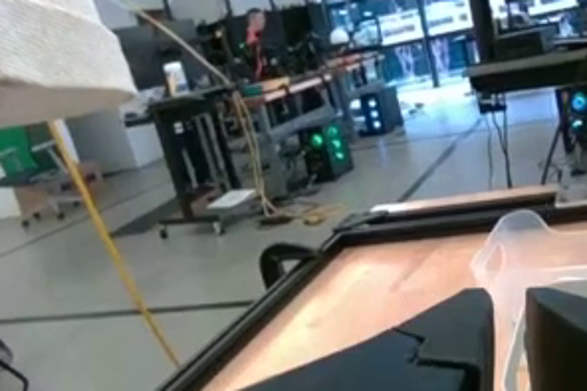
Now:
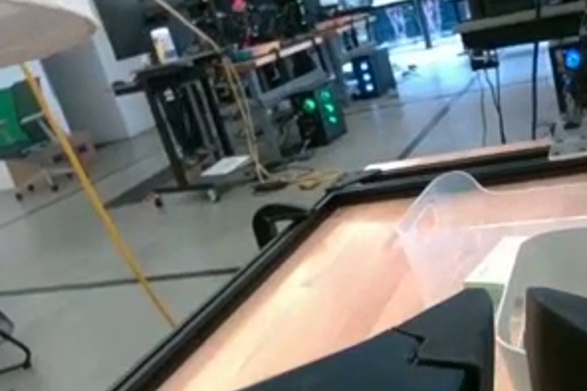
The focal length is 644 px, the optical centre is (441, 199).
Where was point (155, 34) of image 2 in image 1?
[168, 68]
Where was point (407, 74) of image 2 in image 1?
[414, 112]
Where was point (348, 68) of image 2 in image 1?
[356, 105]
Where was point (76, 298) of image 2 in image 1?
[77, 328]
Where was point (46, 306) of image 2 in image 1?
[46, 335]
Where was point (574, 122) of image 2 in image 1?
[580, 168]
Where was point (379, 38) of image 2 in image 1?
[388, 76]
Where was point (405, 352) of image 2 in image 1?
on the gripper
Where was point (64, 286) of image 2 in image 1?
[65, 316]
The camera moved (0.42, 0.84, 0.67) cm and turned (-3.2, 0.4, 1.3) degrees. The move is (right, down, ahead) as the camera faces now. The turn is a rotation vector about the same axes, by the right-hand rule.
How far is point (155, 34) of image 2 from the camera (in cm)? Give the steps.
In image 1: (168, 68)
Lens distortion: small
Without the rotation = (168, 68) rotated by (3.2, -0.4, -1.3) degrees = (156, 36)
Shift in y = 36 − 34 = 2 px, too small to triangulate
Estimated depth ≈ 396.5 cm
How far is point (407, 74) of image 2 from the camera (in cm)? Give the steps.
In image 1: (414, 112)
Lens distortion: small
Without the rotation = (414, 112) rotated by (3.2, -0.4, -1.3) degrees = (407, 76)
Shift in y = 76 − 74 = 2 px, too small to triangulate
Estimated depth ≈ 467.2 cm
